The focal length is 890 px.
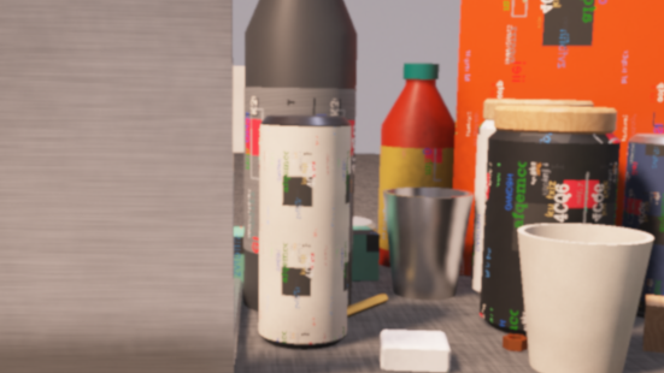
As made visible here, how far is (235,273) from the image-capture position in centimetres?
68.0

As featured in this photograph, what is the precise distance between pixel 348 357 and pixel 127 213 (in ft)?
0.53

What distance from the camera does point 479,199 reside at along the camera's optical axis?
0.65 m

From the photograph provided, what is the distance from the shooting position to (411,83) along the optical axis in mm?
754

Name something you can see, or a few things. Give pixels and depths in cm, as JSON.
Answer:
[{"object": "laptop", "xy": [1, 178], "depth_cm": 40.0}, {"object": "can", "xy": [304, 230], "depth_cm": 50.1}, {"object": "cup", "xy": [427, 240], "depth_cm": 63.2}]

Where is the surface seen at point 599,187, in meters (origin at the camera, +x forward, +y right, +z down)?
(0.535, 0.159, 0.001)

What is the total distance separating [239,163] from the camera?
70.02 inches

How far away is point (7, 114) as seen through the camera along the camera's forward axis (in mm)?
392

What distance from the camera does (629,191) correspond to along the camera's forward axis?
60.9cm

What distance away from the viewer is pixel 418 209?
0.63m

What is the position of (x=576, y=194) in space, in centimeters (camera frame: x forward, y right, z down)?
(53.0, 14.4, 0.5)

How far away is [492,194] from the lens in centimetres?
55.8
